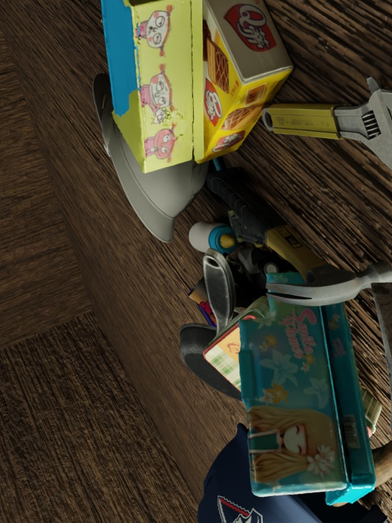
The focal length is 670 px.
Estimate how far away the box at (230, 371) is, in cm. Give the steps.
Opposite edges: (240, 313), (372, 434)
Real size ~ 21.6 cm
Apparent size = sqrt((372 - 240)**2 + (434 - 313)**2) = 179 px
Depth = focal length * real size / apparent size = 670 * 21.6 / 179 = 80.8 cm
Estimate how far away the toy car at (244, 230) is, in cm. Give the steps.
Opposite edges: (227, 214), (264, 243)
Real size ~ 6.3 cm
Apparent size = sqrt((264 - 227)**2 + (243 - 214)**2) = 47 px
Depth = focal length * real size / apparent size = 670 * 6.3 / 47 = 89.8 cm
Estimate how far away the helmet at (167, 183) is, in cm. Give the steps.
Opposite edges: (93, 83), (205, 181)
Real size ~ 21.7 cm
Apparent size = sqrt((205 - 93)**2 + (181 - 83)**2) = 149 px
Depth = focal length * real size / apparent size = 670 * 21.7 / 149 = 97.6 cm
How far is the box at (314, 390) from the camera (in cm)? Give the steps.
Opposite edges: (307, 306), (328, 504)
Real size ~ 20.3 cm
Apparent size = sqrt((328 - 307)**2 + (504 - 306)**2) = 199 px
Depth = focal length * real size / apparent size = 670 * 20.3 / 199 = 68.3 cm
